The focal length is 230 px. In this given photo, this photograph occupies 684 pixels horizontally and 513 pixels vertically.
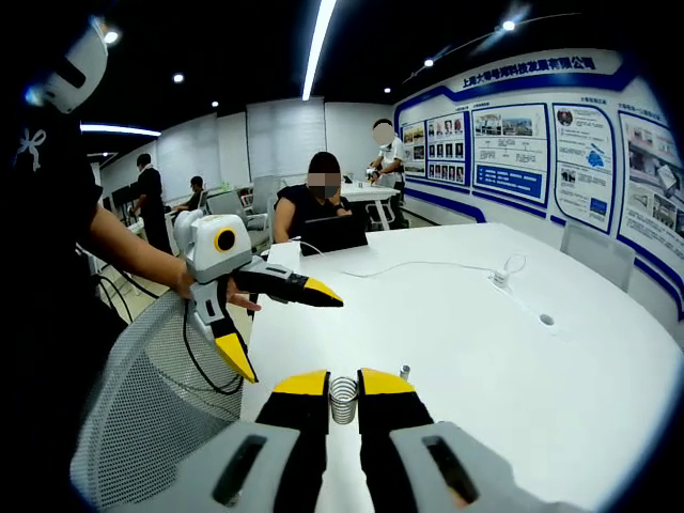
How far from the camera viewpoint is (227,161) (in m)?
3.917

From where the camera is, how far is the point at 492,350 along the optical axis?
30.4cm

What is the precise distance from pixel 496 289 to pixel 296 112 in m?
4.899

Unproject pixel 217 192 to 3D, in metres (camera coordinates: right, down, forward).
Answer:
(-2.708, -1.513, 4.019)

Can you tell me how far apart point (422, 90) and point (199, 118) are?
455.6cm

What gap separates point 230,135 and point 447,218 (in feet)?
14.902

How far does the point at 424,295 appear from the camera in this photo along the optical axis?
0.478 m

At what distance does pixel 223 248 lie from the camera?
0.215 metres

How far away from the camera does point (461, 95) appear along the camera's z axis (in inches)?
82.86

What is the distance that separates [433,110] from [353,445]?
4019 millimetres

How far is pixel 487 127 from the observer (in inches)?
75.34

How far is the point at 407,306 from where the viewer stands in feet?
1.461

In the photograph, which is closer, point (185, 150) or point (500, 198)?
point (500, 198)

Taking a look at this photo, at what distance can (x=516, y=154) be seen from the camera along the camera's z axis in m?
1.654

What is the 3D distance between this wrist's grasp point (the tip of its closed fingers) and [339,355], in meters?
0.228

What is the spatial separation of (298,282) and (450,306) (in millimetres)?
335

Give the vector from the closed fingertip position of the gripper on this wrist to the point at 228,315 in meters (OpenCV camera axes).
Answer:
(-0.121, -0.011, 0.073)

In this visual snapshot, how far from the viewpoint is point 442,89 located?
2.383 meters

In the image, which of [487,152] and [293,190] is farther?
[487,152]

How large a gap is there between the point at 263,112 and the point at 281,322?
193.85 inches

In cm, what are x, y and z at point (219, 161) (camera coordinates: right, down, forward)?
(-268.6, -218.5, 387.8)

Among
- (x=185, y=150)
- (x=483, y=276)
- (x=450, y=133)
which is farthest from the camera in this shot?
(x=185, y=150)

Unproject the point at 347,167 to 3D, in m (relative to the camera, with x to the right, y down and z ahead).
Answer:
(0.040, -2.090, 4.515)

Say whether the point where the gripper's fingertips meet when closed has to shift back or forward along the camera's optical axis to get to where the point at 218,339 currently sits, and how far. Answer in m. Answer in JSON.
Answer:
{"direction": "forward", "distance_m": 0.042}

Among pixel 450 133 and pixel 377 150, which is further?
pixel 377 150

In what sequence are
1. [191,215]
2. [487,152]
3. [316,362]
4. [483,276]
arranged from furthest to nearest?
1. [487,152]
2. [483,276]
3. [316,362]
4. [191,215]

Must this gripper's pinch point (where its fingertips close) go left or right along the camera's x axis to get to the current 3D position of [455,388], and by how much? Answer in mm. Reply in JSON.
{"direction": "right", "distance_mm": 150}
